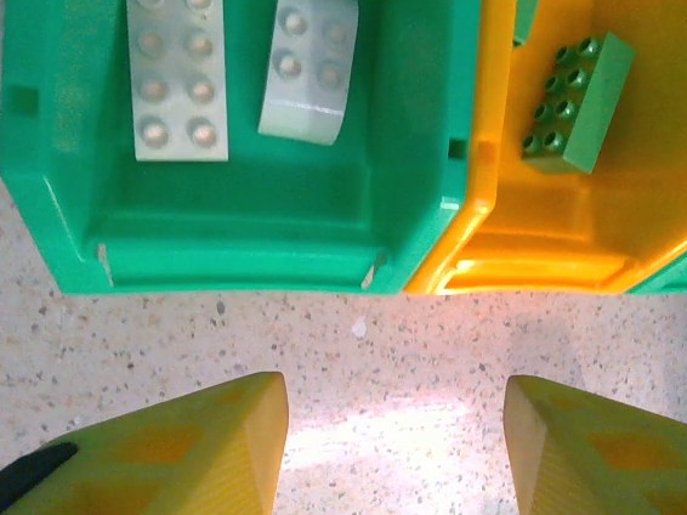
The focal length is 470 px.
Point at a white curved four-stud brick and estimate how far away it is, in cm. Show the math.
Pixel: (308, 75)
Endpoints: (271, 57), (351, 68)
Span in pixels = √((351 - 271)² + (68 - 57)²) = 81 px
Real span ≈ 3.1 cm
Distance = focal length · real span / span in pixels = 470 · 3.1 / 81 = 18.0 cm
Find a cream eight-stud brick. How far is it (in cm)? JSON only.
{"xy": [176, 66], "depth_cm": 16.6}
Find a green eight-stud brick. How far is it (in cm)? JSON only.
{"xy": [577, 102], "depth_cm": 21.7}
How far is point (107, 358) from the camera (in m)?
0.188
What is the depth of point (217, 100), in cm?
17.3
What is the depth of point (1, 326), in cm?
17.4
